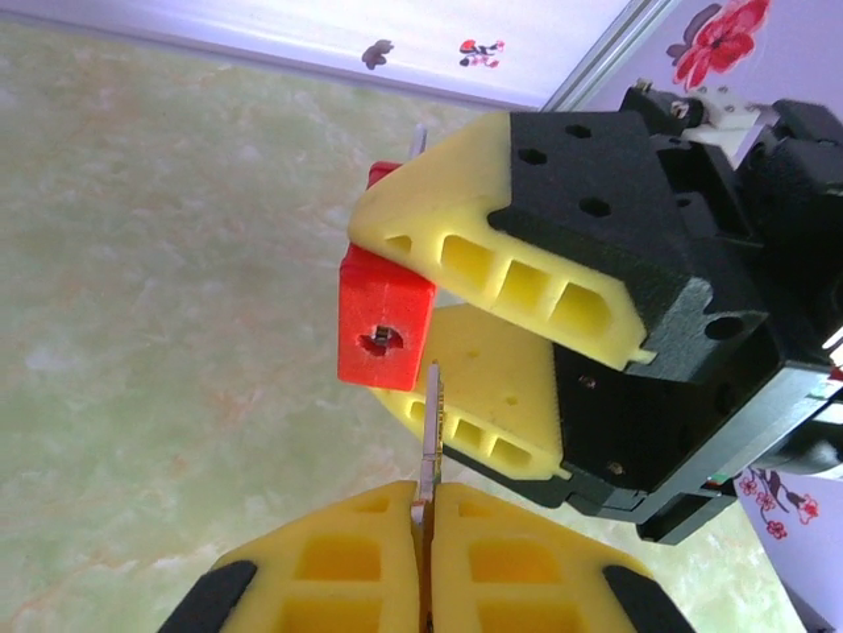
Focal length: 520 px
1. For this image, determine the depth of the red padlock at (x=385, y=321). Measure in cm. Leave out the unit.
11.5
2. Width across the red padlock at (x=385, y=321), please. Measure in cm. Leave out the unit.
2.0
